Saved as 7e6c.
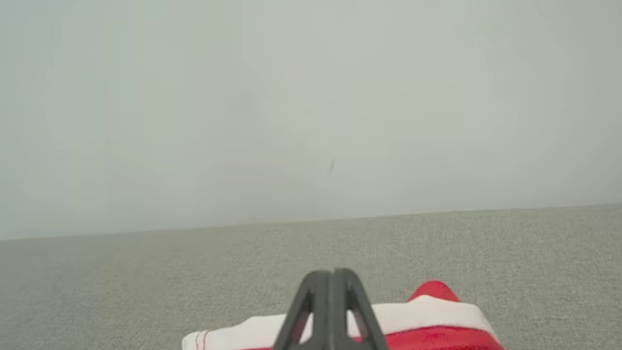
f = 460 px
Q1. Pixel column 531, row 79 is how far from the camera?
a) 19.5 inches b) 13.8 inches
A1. a

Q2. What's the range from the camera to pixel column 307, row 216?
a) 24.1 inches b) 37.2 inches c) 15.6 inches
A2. a

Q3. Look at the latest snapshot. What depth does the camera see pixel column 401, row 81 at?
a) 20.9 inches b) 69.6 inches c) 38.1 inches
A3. a

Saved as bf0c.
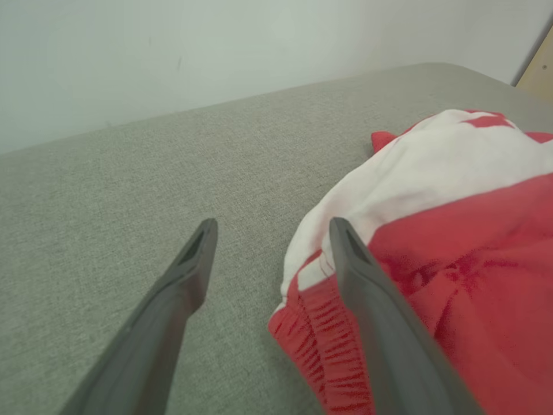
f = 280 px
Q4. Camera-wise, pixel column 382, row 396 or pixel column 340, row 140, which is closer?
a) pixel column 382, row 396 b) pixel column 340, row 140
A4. a

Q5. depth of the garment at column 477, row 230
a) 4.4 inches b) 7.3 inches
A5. a

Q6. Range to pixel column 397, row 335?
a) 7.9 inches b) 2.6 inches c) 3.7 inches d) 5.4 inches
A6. b

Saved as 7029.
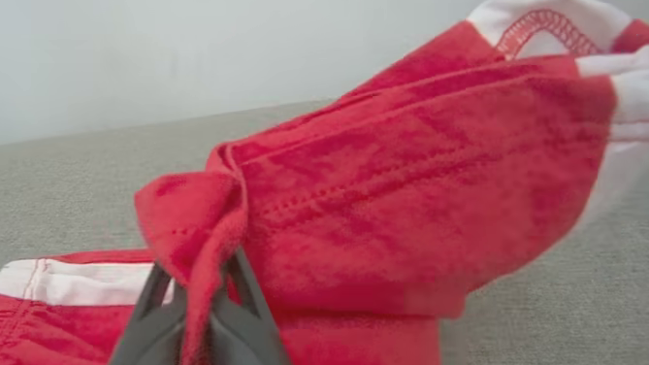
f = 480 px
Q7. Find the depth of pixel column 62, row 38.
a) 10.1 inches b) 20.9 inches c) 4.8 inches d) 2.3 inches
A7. b

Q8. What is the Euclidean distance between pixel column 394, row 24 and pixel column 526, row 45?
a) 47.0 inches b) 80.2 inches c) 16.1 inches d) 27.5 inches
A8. c

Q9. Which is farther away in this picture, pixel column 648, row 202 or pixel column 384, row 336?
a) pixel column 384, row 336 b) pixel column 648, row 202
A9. b

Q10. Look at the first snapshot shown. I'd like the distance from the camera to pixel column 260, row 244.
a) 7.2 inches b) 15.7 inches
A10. b

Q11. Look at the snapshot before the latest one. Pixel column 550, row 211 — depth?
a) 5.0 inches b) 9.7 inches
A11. a

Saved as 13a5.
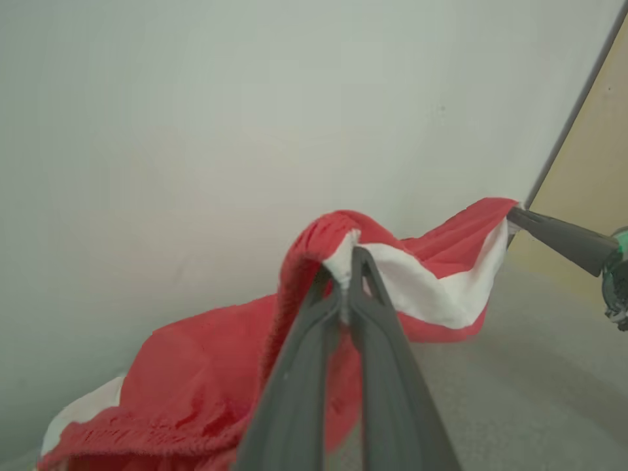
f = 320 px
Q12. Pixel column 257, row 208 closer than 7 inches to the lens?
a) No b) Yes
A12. a

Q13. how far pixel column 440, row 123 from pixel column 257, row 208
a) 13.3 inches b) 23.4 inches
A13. a

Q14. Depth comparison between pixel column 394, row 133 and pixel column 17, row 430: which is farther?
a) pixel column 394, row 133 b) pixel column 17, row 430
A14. a

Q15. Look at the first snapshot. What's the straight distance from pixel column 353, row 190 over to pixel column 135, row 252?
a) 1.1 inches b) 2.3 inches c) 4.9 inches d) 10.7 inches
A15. d

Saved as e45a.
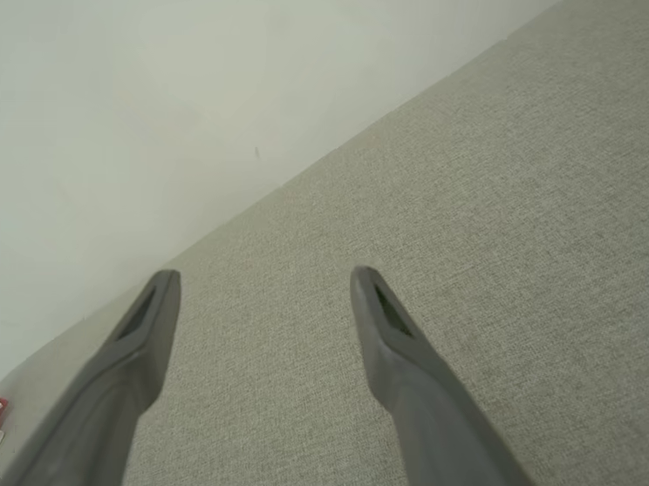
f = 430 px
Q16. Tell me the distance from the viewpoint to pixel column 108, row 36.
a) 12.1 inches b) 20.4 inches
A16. b

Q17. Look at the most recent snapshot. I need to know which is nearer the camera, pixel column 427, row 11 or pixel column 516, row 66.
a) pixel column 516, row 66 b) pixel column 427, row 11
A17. a

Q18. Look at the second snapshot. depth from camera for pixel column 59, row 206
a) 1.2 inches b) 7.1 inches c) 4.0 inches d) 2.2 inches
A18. b

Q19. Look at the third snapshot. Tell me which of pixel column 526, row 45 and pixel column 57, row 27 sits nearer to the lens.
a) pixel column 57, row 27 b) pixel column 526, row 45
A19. b

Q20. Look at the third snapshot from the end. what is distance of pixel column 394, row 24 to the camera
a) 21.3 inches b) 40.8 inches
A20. a

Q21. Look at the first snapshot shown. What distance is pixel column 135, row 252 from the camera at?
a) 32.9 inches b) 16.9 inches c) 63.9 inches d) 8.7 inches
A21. b

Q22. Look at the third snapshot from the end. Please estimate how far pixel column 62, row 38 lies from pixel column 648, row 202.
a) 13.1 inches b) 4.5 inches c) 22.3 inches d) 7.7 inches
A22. c

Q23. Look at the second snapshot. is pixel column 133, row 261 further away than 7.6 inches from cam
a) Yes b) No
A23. b

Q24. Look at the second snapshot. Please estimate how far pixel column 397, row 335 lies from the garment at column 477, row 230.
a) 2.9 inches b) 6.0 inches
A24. a

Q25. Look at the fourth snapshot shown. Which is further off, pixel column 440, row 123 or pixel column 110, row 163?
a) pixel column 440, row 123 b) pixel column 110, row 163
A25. a

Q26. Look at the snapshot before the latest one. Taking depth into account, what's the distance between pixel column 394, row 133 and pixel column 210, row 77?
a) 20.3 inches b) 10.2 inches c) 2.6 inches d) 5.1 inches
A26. b

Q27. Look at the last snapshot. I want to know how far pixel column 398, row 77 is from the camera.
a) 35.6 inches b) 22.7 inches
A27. b

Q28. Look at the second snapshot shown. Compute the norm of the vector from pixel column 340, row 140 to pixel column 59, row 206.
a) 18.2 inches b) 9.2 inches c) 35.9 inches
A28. b

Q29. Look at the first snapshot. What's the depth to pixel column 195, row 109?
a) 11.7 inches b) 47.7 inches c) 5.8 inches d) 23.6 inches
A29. d

